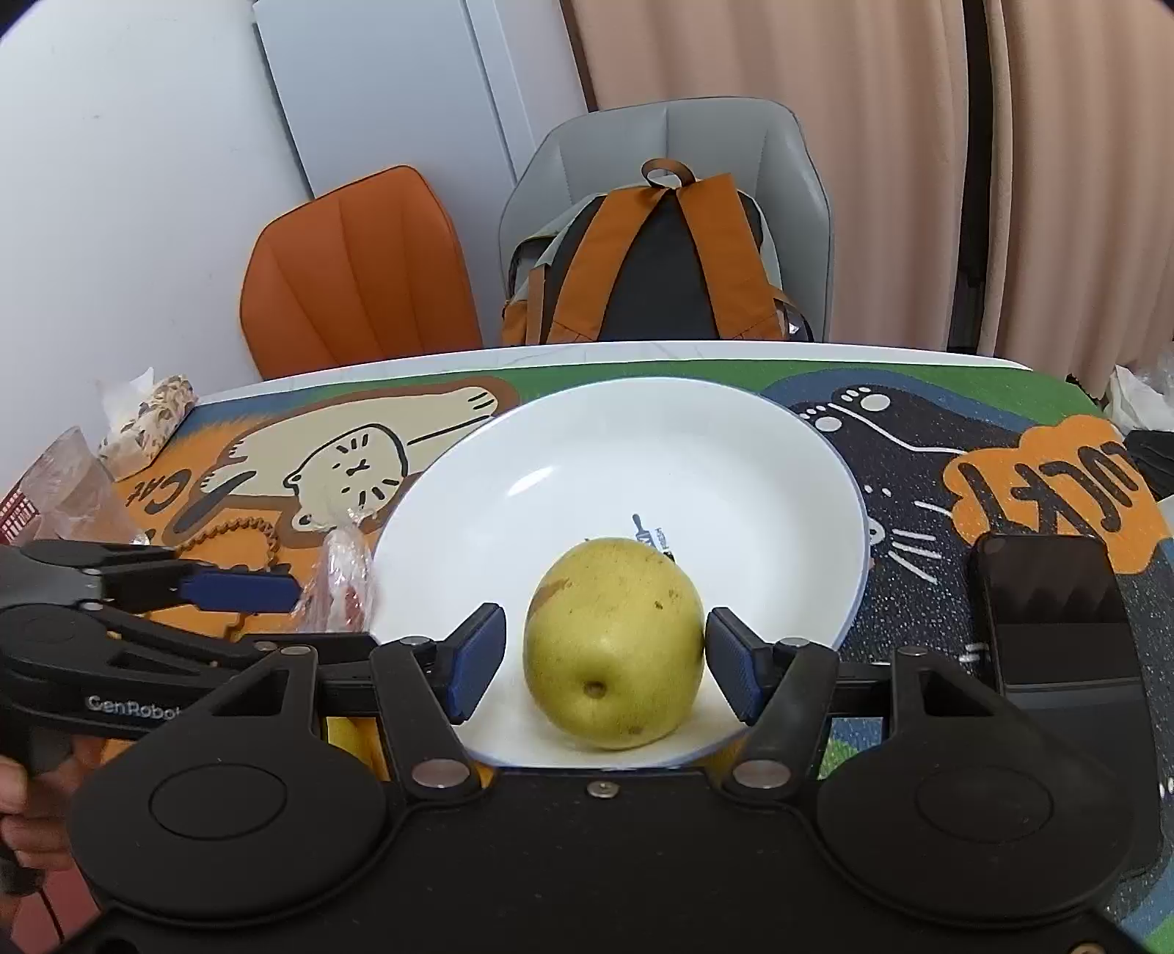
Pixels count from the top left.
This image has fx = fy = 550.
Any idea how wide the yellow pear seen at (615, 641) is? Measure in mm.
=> Close to 59 millimeters.
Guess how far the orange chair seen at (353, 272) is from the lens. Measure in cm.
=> Roughly 95.1 centimeters.
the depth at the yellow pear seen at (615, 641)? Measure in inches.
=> Close to 5.8 inches.
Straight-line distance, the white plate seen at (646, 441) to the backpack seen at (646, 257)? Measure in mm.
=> My estimate is 402 millimeters.
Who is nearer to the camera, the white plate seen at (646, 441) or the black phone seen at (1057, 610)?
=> Closer: the black phone
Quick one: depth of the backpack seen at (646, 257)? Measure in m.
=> 0.600 meters from the camera.
